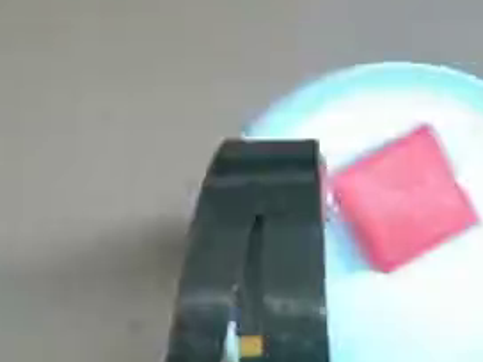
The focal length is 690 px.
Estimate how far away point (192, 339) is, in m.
0.102
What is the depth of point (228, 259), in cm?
11.0
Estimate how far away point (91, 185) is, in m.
0.331
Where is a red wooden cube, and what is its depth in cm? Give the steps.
Location: (402, 199)
Edges: (349, 228), (454, 172)
Size in pixels = √((454 − 349)² + (228 − 172)²) = 119 px
Physical size ≈ 5.0 cm
Depth = focal length × physical size / size in pixels = 690 × 5.0 / 119 = 29.0 cm
